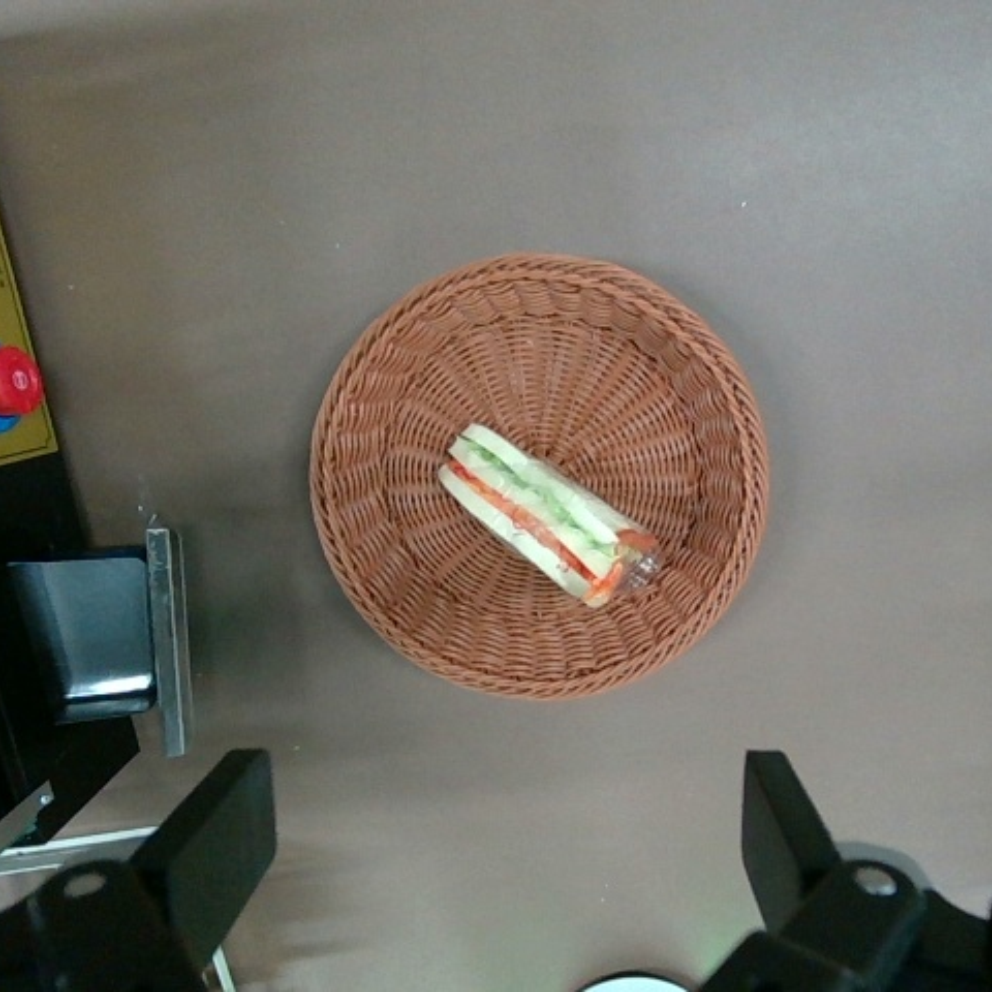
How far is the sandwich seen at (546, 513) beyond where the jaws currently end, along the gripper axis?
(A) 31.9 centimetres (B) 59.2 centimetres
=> A
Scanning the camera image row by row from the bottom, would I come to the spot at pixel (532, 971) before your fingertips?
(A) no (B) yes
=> B
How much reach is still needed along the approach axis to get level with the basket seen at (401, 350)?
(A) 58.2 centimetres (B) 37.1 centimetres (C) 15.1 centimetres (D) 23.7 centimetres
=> B
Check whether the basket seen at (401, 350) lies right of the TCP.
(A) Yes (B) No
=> B
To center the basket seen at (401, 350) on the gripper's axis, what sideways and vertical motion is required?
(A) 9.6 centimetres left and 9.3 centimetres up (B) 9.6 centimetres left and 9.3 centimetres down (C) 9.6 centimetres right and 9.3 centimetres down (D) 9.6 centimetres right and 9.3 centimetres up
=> A
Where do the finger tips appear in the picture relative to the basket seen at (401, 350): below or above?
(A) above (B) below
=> B
